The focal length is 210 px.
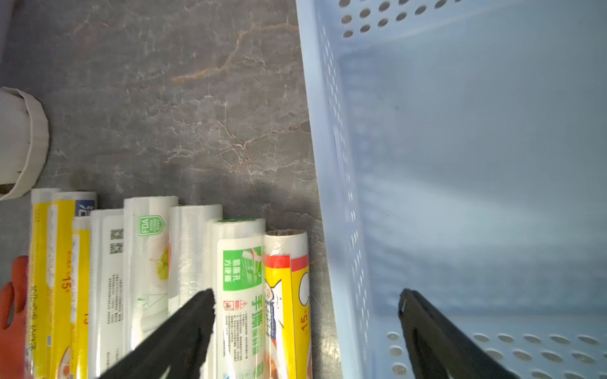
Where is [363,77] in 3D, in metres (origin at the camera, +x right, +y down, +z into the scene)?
(0.056, -0.095, 0.201)

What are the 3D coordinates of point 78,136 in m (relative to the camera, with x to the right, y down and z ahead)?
(-0.329, -0.065, 0.309)

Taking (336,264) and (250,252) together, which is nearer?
(336,264)

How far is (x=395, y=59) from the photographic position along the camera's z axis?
0.638 feet

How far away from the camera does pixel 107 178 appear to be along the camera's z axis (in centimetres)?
28.8

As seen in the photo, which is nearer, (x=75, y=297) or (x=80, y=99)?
(x=75, y=297)

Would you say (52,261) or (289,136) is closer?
(289,136)

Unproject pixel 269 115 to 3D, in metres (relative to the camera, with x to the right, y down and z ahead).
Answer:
(-0.036, -0.069, 0.226)

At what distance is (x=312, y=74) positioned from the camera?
117mm

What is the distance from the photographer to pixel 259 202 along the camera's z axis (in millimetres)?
223

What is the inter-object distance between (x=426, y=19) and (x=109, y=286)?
0.38 meters

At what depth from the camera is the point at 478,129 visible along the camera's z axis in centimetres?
17.2

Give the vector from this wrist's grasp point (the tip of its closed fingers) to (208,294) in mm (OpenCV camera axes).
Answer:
(-44, -4, 2)

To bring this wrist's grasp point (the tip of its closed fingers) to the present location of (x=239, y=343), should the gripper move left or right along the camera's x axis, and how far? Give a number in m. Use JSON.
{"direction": "left", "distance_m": 0.051}

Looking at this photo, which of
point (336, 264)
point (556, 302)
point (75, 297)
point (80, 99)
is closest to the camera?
point (336, 264)

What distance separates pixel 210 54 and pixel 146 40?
4.30 inches

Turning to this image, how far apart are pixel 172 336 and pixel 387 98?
21.0 centimetres

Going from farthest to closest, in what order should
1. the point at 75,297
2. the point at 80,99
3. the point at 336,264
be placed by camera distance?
the point at 80,99
the point at 75,297
the point at 336,264

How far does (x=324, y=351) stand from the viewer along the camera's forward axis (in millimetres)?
195

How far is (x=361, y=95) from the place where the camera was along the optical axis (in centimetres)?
20.1

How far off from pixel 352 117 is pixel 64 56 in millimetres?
455

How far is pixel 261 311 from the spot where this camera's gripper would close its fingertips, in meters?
0.10

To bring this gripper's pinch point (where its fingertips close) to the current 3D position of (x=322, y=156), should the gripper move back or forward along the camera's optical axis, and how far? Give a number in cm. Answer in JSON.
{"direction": "forward", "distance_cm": 2.0}

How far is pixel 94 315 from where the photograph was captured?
0.689 feet

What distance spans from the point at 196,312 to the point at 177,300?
5.22 inches

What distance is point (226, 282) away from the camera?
17.0 centimetres

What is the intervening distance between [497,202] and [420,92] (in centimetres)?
10.3
